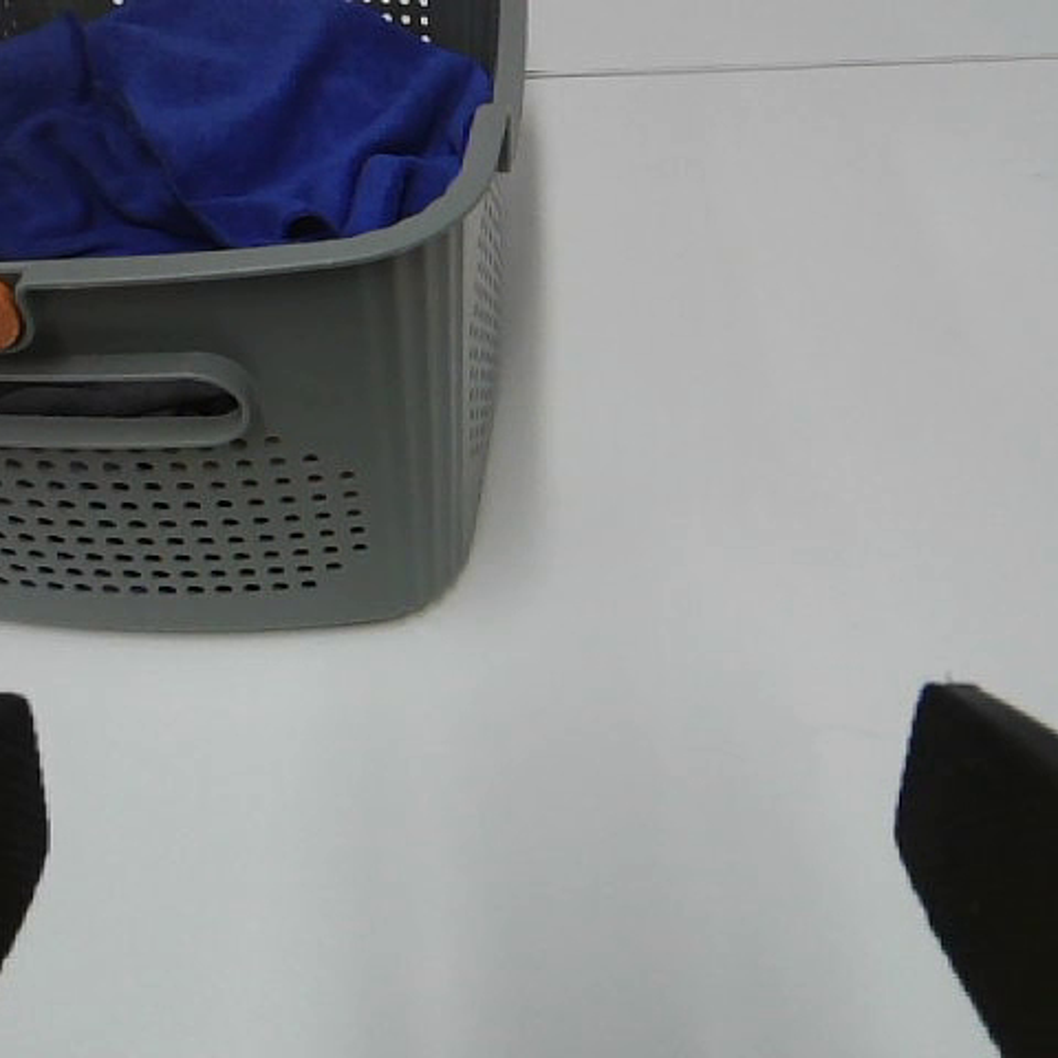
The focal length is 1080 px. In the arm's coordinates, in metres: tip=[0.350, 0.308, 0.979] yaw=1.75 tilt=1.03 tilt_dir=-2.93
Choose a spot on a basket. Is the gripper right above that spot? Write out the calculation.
Basket: pixel (168, 510)
Spot straight below the gripper: below the picture
Gap right in the picture ≈ -0.103 m
Gap up in the picture ≈ 0.161 m
Picture right, in the arm's axes = (cos(yaw), sin(yaw)) = (cos(1.75), sin(1.75)) = (-0.178, 0.984)
Picture up, in the arm's axes = (-sin(yaw), cos(yaw)) = (-0.984, -0.178)
Move = gap right × picture right + gap up × picture up = -0.103 × (-0.178, 0.984) + 0.161 × (-0.984, -0.178) = (-0.140, -0.130) m
Goal = tip + move = (0.350, 0.308) + (-0.140, -0.130) = (0.210, 0.178) m
Distance to move = √((-0.140)² + (-0.130)²) = 0.191 m
Lined up (within 0.02 m)? 0.191 ≥ 0.02, so no
